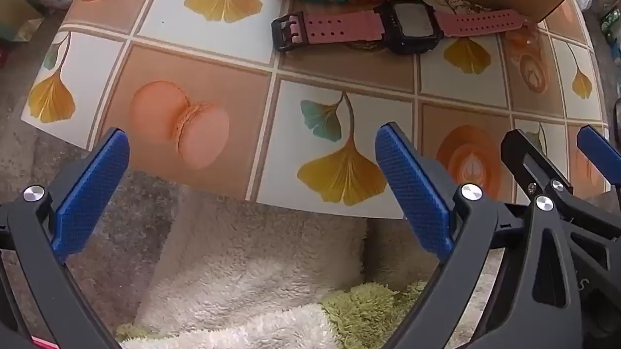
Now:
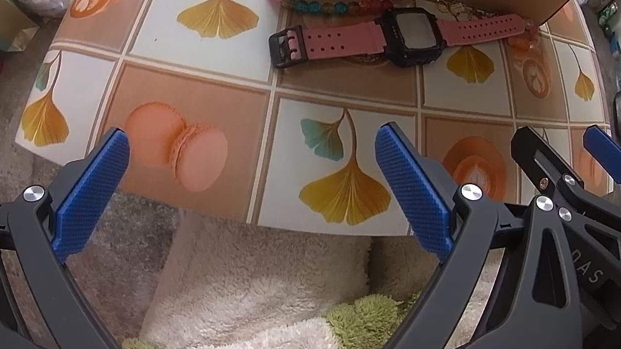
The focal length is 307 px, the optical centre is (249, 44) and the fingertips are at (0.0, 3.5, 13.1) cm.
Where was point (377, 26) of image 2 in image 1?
[376, 14]
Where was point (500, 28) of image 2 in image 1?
[498, 22]
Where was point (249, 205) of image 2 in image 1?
[249, 181]
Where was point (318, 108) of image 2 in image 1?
[317, 90]
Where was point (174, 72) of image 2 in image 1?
[180, 53]
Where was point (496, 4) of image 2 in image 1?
[495, 0]
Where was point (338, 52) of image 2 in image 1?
[338, 38]
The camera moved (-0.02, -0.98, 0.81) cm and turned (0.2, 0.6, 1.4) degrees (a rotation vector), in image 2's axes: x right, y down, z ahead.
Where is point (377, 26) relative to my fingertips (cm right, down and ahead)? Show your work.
Match in image 1: (376, 14)
Lens distortion: small
Without the rotation = (376, 14) rotated by (-0.2, -0.6, -1.4) degrees = (371, 12)
Parallax in y = 12 - 26 = -14 px
Pixels from centre = 12 - 44 = -32 px
Depth = (focal length * move down - pixels from centre * move ahead) / parallax = (307 * (-0.98) - (-32) * 0.81) / (-14) = (-300.86 - (-25.92)) / (-14) = -274.94 / (-14) = 19.6 cm
Right of the camera ≈ 8.7 cm
Down from the camera ≈ -1.3 cm
From the fingertips = (right, down, depth) - fingertips = (8.7, -1.3, 19.6) - (0.0, 3.5, 13.1) = (8.7, -4.8, 6.5) cm
Between the fingers? no
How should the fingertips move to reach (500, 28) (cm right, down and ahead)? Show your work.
Match in image 1: (498, 22)
Lens distortion: too large to triangulate
Estimated depth ≈ 20.0 cm
Right of the camera ≈ 21.8 cm
Down from the camera ≈ -1.4 cm
From the fingertips = (right, down, depth) - fingertips = (21.8, -1.4, 20.0) - (0.0, 3.5, 13.1) = (21.8, -4.9, 6.9) cm
Between the fingers? no
